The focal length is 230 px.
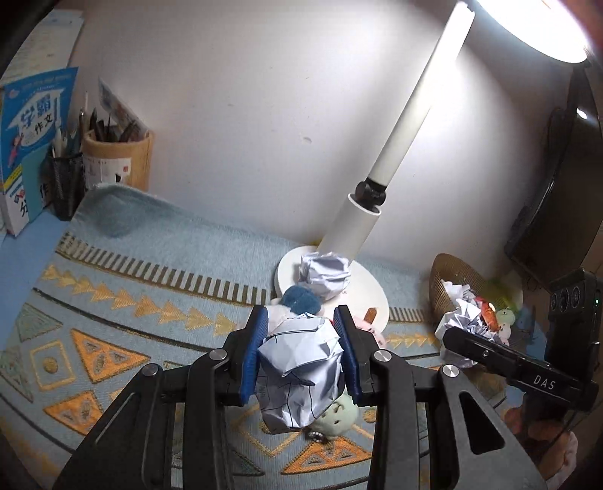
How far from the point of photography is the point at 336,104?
0.230m

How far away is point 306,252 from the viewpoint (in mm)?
304

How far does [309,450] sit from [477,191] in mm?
443

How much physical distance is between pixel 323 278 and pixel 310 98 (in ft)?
0.661

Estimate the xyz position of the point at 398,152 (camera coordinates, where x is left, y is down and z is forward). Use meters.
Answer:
(-0.108, -0.107, 0.216)

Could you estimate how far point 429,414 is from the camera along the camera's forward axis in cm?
5.8

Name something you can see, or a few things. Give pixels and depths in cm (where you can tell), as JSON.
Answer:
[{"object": "dark monitor", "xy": [557, 181]}, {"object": "brown pen cup", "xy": [117, 153], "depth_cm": 16.2}, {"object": "patterned mat", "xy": [113, 301], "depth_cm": 16.3}, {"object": "black mesh holder", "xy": [67, 181]}]

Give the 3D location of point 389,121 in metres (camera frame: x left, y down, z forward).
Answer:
(-0.115, -0.164, 0.242)

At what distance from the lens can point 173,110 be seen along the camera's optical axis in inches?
8.20

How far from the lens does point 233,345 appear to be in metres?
0.085

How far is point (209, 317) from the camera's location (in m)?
0.199

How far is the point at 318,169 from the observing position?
281mm

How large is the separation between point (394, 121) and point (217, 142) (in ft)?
0.721

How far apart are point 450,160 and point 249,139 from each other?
0.289 meters

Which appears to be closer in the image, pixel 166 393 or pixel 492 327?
pixel 166 393

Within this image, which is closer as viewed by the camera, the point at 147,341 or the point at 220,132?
the point at 147,341

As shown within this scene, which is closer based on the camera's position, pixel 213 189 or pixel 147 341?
pixel 147 341

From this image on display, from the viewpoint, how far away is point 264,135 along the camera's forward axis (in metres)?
0.247
